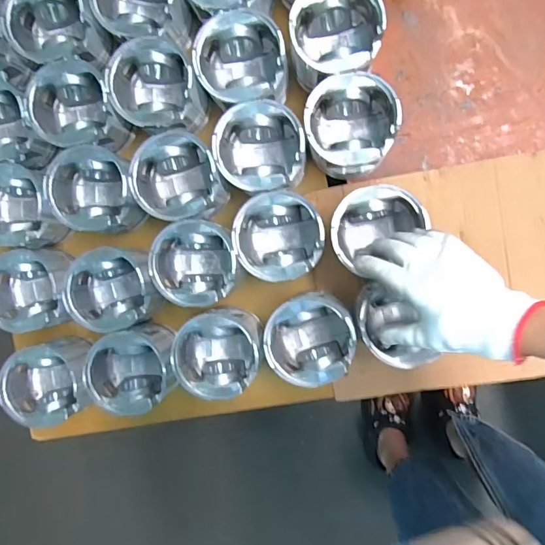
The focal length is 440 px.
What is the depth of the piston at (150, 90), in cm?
58.5
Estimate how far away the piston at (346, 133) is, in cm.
55.9
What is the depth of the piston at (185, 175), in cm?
58.2
